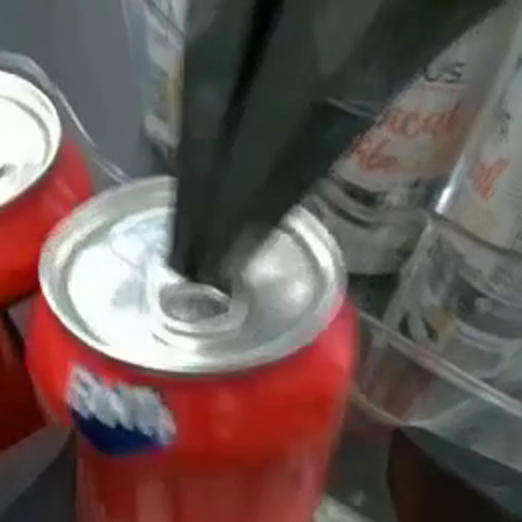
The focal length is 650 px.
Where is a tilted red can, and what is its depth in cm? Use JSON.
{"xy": [199, 407], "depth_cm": 10.2}
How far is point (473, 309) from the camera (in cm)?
22.3
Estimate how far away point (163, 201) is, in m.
0.124
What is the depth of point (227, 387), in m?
0.101
